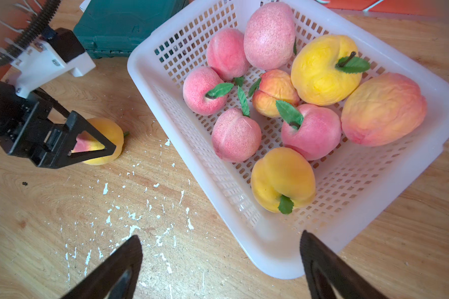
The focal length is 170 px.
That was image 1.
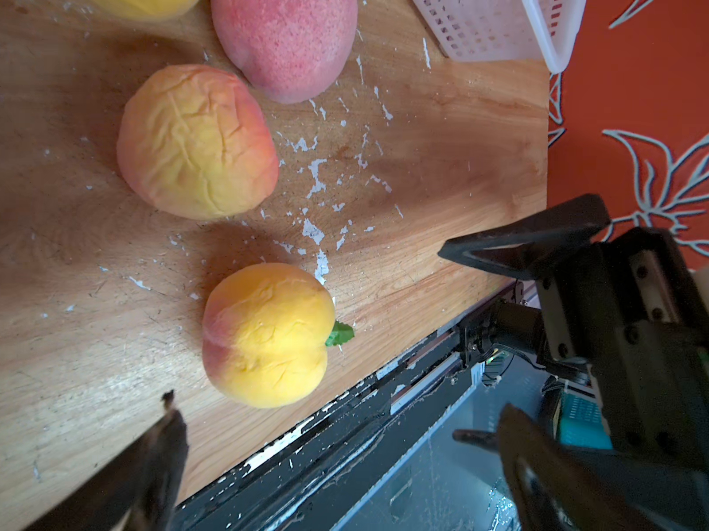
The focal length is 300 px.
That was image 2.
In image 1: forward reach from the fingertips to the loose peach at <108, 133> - 0.202 meters
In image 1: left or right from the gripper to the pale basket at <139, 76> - left
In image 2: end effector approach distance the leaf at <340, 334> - 0.093 meters
